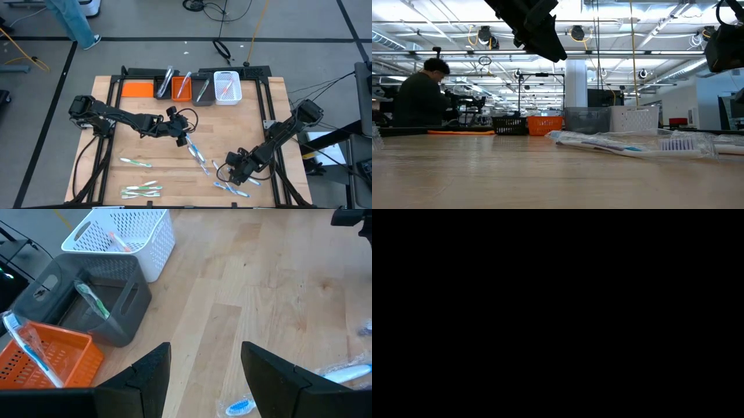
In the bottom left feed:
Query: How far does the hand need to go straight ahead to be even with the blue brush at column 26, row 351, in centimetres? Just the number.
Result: 15
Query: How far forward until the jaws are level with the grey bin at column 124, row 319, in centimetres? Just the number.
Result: 17
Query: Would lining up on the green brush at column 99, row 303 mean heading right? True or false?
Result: False.
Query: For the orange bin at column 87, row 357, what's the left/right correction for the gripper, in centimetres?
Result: 15 to the left
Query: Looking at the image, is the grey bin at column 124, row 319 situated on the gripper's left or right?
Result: left
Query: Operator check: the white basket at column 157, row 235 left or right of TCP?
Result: left
